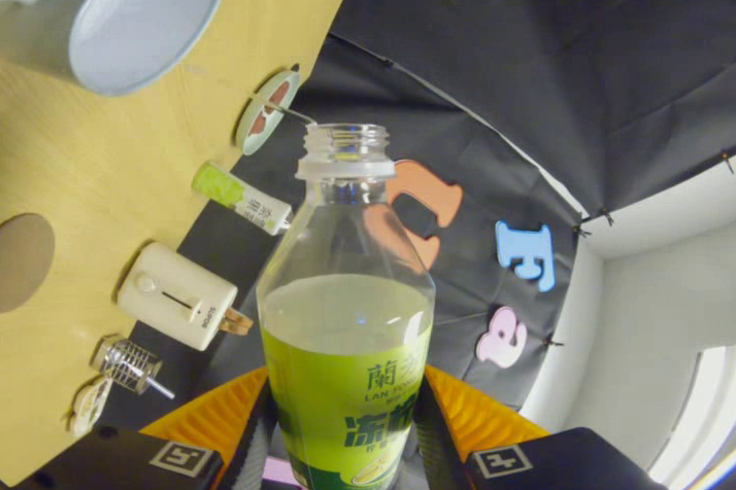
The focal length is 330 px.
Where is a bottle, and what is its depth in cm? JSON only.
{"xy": [343, 283], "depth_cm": 9.8}
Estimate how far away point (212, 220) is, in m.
0.790
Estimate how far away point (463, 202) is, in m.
0.995
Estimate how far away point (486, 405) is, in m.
0.100
